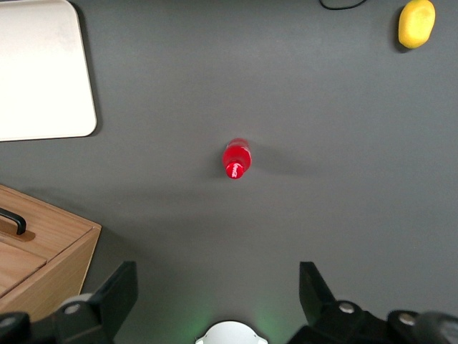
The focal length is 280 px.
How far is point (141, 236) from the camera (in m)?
0.669
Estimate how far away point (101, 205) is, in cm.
65.1
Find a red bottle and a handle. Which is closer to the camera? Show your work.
Red bottle: pixel (237, 155), depth ≈ 46.2 cm
Handle: pixel (7, 214), depth ≈ 52.3 cm
Depths: 46.2 < 52.3
Closer: red bottle
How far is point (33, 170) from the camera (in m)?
0.634
